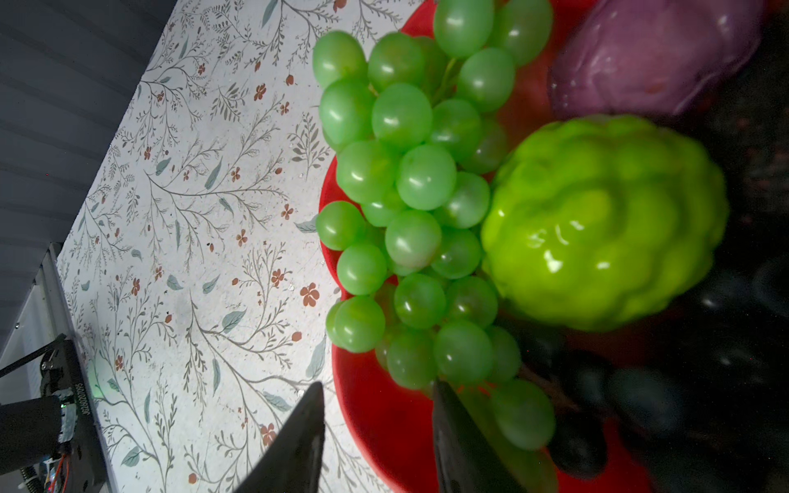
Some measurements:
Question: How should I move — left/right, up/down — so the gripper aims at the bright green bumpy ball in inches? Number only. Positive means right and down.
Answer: (+2.3, -2.3)

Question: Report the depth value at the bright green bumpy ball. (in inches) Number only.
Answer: 2.8

